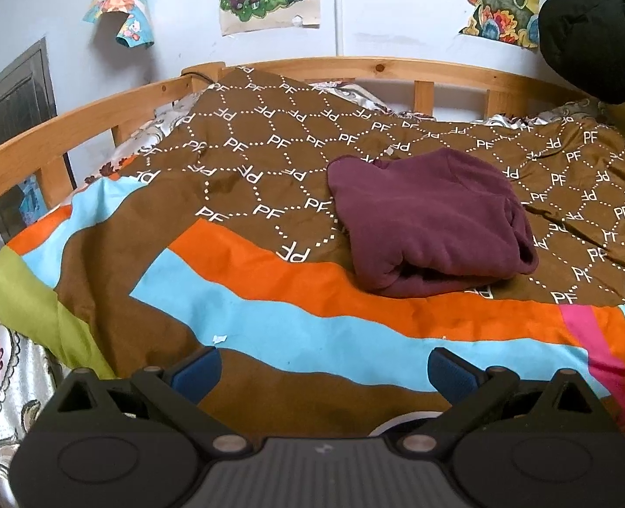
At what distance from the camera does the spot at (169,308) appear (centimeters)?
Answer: About 22.4cm from the camera.
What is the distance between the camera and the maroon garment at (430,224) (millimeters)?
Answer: It's roughly 274mm from the lens.
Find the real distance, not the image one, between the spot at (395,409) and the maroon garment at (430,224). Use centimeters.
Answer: roughly 16.4cm
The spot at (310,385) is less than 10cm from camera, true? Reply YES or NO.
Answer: NO
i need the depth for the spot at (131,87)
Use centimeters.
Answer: Somewhere near 77.1cm.
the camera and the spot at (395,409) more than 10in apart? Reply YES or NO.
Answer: NO
